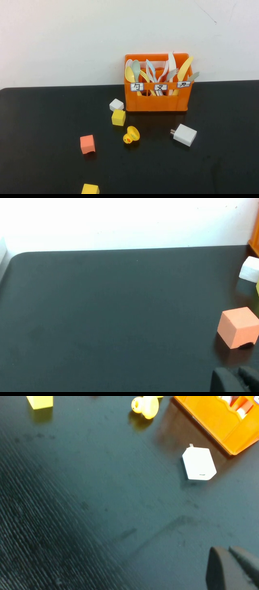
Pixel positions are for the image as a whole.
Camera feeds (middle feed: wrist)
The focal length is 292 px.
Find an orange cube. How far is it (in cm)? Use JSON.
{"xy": [240, 327], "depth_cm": 37.6}
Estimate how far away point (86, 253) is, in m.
0.626
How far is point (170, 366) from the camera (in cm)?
37.5
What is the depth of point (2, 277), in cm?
55.7
